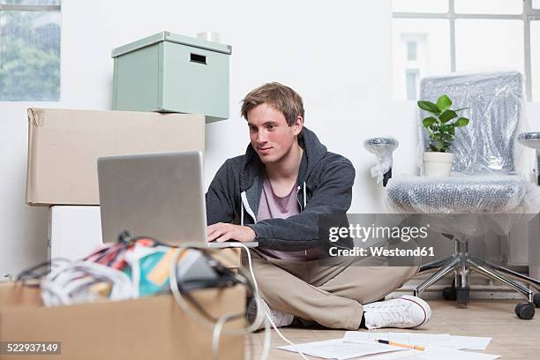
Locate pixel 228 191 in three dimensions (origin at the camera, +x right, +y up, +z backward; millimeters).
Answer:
(-132, -38, -2242)

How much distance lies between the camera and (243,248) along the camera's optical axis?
195 cm

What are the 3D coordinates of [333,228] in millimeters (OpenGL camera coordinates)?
(194, -151, -2141)

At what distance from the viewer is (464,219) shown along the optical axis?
2691 millimetres

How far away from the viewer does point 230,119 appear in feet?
10.0

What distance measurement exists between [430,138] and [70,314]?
7.90 ft

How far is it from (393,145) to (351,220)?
16.0 inches

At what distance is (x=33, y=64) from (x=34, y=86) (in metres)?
0.10

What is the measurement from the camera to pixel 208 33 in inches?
108

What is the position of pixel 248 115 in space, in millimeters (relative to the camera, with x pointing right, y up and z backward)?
(-69, 206, -2211)

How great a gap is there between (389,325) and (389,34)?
4.97 feet

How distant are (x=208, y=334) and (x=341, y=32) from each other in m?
2.45

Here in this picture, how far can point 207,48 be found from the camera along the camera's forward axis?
2627mm

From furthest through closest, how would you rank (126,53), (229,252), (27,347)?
(126,53)
(229,252)
(27,347)

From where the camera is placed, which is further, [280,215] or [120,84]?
[120,84]

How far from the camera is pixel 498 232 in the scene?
2855mm

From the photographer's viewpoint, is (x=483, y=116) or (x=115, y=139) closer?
(x=115, y=139)

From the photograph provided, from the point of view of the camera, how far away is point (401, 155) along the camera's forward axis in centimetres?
313

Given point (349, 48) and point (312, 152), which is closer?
point (312, 152)

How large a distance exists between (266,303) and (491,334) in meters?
0.67

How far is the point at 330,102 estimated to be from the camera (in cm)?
311

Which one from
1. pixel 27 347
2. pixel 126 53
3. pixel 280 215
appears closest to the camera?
pixel 27 347

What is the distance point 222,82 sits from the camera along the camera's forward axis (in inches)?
105
